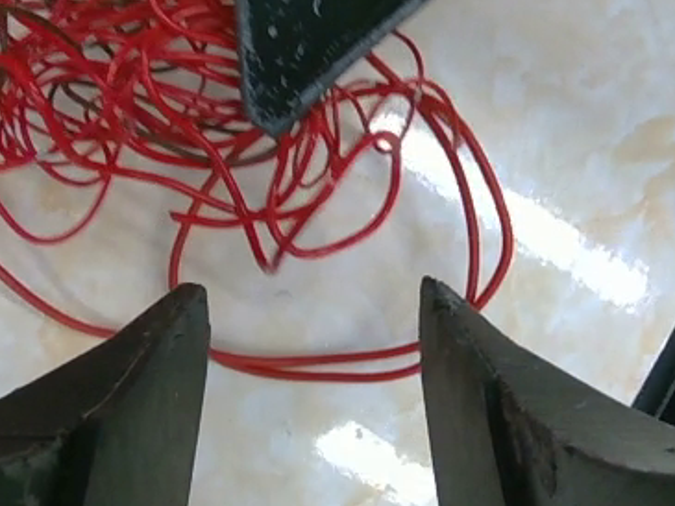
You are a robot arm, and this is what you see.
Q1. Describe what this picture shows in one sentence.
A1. A tangle of thin red wire or cord lies on a pale, glossy marbled surface, with dark gripper fingers reaching in from the bottom.

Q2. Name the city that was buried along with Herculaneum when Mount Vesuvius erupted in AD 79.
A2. Pompeii was buried along with Herculaneum in that eruption.

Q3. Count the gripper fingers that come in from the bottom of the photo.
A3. There are two gripper fingers.

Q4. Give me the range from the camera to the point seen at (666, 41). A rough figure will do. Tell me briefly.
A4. The point seen at (666, 41) sits about 273mm away.

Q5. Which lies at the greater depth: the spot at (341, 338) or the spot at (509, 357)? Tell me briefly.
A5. The spot at (341, 338) is further away.

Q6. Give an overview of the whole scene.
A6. Thin red strands are bunched in a messy tangle at the upper left, with a few darker strands mixed in and loose loops spreading out to the right and below. They rest on a shiny cream surface with tan marbling and bright reflections. A dark pointed object juts in from the top, and two dark gripper fingers frame the bottom.

